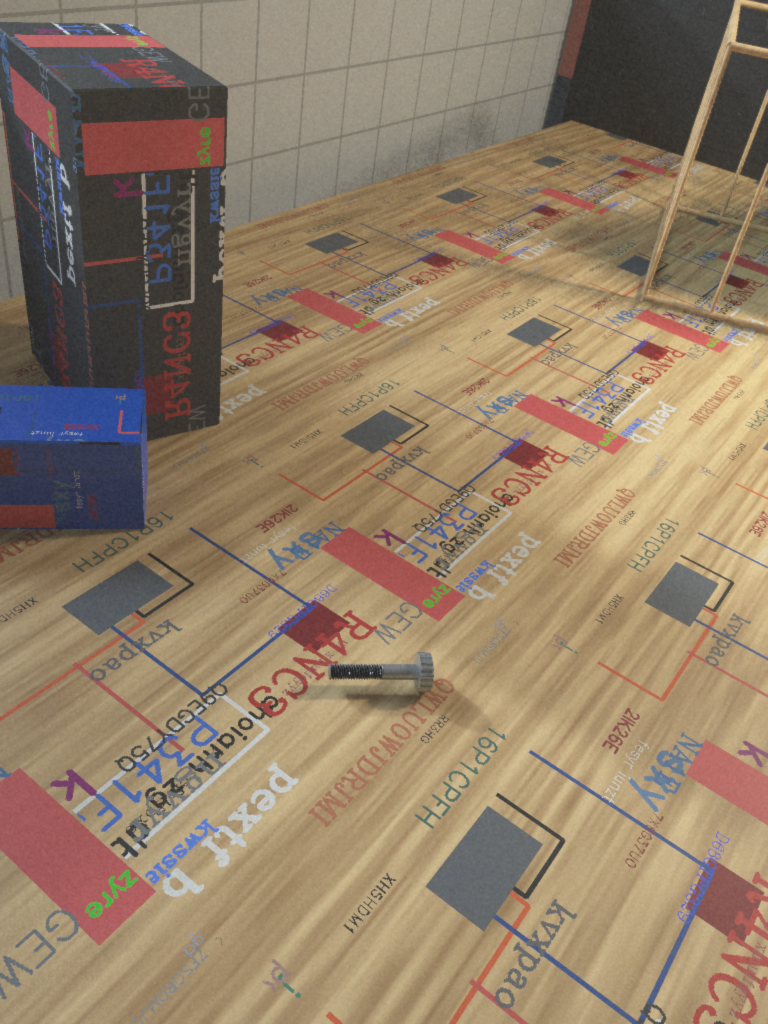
Would the box at pixel <119, 213> be more than 200 millimeters from the camera in this shot? Return a boolean.
Answer: true
How far are the bolt at pixel <390, 671> and the box at pixel <119, 213> from each other in mm? Tell me briefly.
Answer: From the bolt at pixel <390, 671> to the box at pixel <119, 213> it is 209 millimeters.
Give me the range from the camera to the bolt at pixel <390, 671>. In mm, please. Tell me briefly.
Answer: The range from the camera to the bolt at pixel <390, 671> is 323 millimeters.
Which is closer to the camera if you compare point <756, 187> and point <49, 144>? Tell me briefly.
Answer: Of point <49, 144> and point <756, 187>, the one nearer the lens is point <49, 144>.
Checking: how far is point <703, 729> from my camera right now in mm? Tell me briefly.
Answer: Point <703, 729> lies at roughly 334 millimeters from the camera.
point <695, 959> or point <345, 471> nearer to camera
Tell me briefly.
Answer: Out of point <695, 959> and point <345, 471>, closest to the camera is point <695, 959>.
